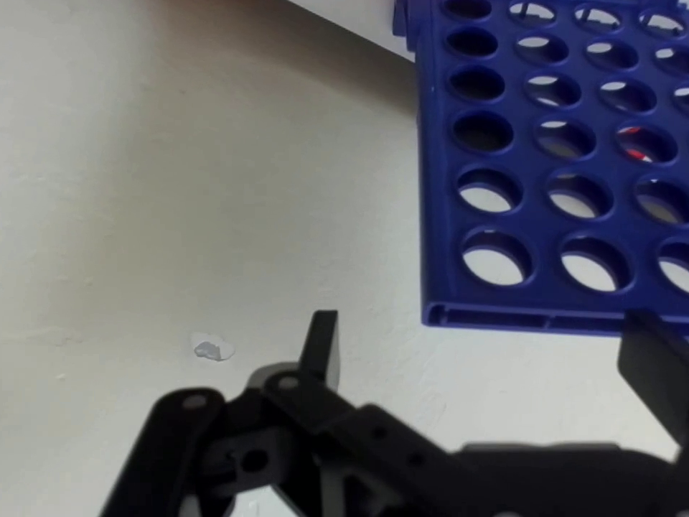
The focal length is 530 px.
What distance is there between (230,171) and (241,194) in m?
0.017

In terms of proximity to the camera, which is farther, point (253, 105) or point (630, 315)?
point (253, 105)

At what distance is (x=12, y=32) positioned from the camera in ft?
0.969

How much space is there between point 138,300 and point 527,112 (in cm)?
19.7

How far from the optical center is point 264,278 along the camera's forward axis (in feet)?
0.975

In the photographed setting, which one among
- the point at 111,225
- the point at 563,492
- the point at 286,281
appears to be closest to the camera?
the point at 563,492

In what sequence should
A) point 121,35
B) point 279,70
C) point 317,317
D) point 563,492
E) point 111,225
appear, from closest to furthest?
point 563,492 < point 317,317 < point 111,225 < point 121,35 < point 279,70

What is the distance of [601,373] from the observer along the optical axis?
39.2 cm

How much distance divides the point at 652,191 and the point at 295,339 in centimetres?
18.7

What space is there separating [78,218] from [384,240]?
17.8 centimetres

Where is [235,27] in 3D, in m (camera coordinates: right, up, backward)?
(-0.078, 0.165, -0.384)

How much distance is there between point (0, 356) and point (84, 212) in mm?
77

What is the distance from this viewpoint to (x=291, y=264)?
31.0 centimetres

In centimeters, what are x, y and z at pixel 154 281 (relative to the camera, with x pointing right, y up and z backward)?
(-9.3, -1.1, -26.6)

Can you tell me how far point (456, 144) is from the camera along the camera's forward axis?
20.9 cm

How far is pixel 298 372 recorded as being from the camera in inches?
4.62

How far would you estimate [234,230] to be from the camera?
302 mm

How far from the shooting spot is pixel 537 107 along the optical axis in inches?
8.84

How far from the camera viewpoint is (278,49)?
1.292 feet

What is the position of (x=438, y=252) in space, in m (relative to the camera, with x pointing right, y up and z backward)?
(0.032, 0.002, -0.177)

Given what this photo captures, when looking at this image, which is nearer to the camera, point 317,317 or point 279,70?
point 317,317

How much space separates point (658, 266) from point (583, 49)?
0.420 ft
